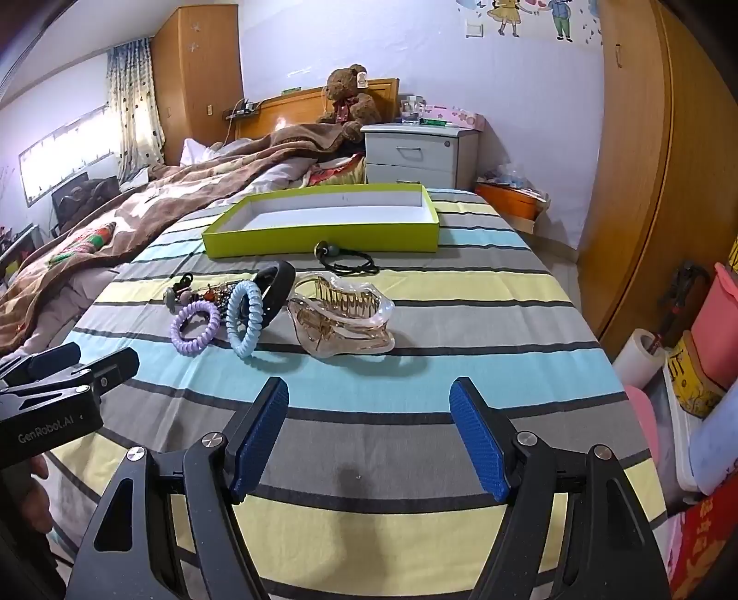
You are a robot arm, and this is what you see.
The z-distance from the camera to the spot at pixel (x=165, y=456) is 6.3 centimetres.
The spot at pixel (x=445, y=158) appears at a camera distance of 91.1 centimetres.
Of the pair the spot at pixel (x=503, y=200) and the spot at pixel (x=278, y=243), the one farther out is the spot at pixel (x=503, y=200).
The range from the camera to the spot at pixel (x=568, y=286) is 105.0 centimetres.
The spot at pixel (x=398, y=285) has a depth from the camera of 24.9 centimetres.
